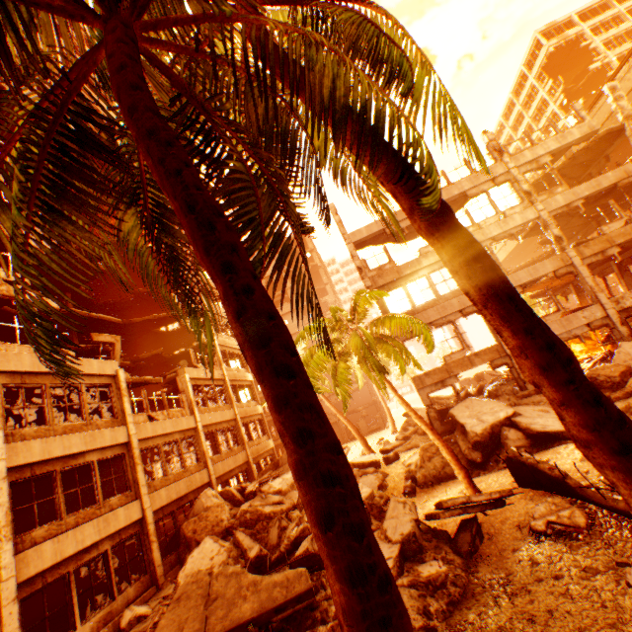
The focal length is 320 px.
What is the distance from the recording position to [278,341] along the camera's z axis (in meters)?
1.22

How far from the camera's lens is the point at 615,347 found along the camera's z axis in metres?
19.4

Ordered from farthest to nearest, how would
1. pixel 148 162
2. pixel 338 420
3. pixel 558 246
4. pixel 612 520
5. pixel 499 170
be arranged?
1. pixel 338 420
2. pixel 499 170
3. pixel 558 246
4. pixel 612 520
5. pixel 148 162

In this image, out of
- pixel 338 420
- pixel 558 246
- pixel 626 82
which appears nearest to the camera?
pixel 558 246

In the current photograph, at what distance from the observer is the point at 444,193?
60.7ft

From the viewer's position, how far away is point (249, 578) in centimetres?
802

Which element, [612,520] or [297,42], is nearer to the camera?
[297,42]

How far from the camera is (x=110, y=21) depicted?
1788 mm

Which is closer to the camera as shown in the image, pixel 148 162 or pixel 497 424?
pixel 148 162

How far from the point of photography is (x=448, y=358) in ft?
54.6

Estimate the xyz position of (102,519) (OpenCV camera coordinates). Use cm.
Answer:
(-748, 714, 1106)

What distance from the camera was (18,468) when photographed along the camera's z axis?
950 cm

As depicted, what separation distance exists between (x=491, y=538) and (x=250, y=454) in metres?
17.8

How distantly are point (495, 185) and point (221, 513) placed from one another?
72.0ft

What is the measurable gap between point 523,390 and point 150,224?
17823 millimetres

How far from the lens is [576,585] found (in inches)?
233

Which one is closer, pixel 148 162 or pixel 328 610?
pixel 148 162

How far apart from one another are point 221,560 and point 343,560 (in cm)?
1235

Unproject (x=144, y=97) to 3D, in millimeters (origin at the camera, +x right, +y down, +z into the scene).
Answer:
(-823, -1051, 1519)

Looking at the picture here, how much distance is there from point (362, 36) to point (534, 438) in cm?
1367

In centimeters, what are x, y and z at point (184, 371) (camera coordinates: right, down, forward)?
(-810, 343, 1941)

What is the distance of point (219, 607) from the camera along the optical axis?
7.45 metres

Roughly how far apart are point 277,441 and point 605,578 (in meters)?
37.3
